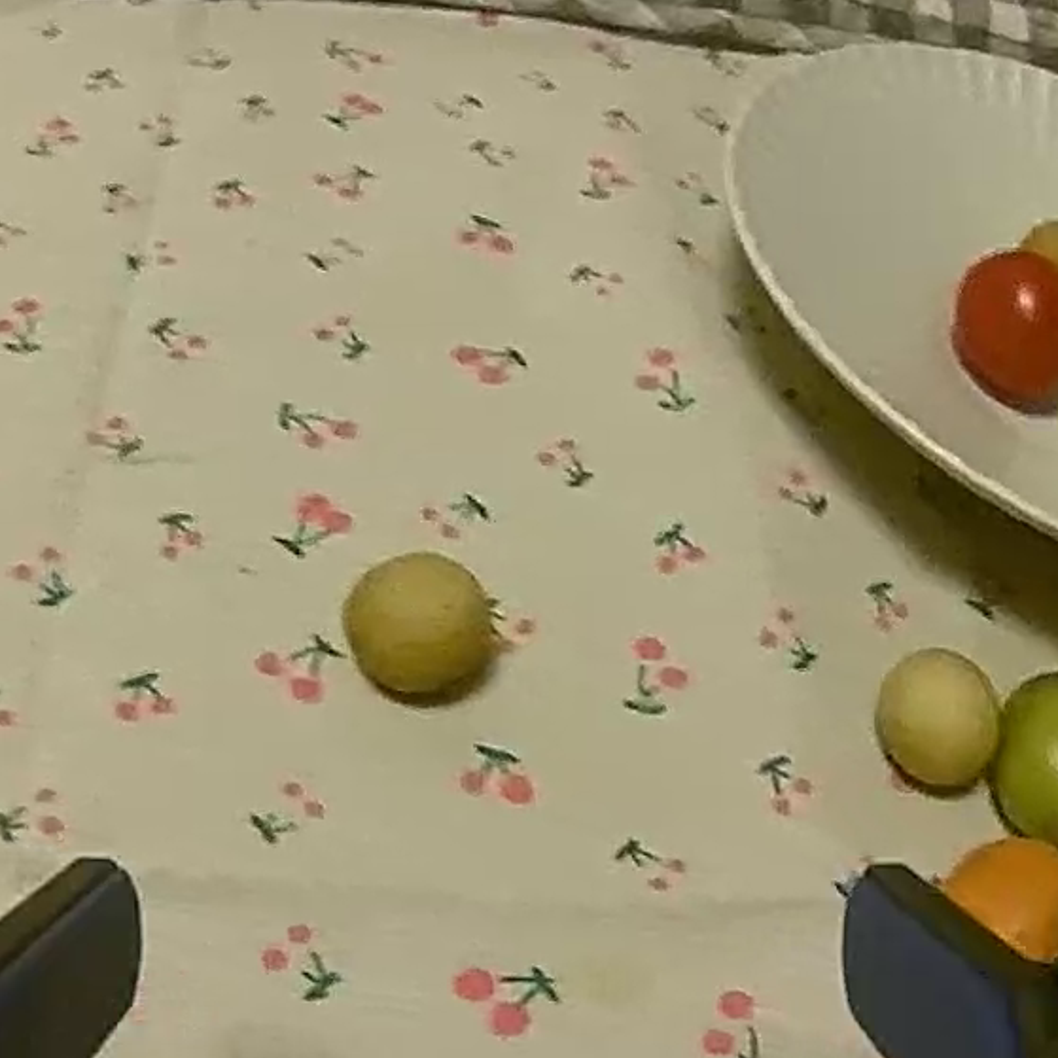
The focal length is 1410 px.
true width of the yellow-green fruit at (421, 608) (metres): 0.027
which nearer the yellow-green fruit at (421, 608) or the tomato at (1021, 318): yellow-green fruit
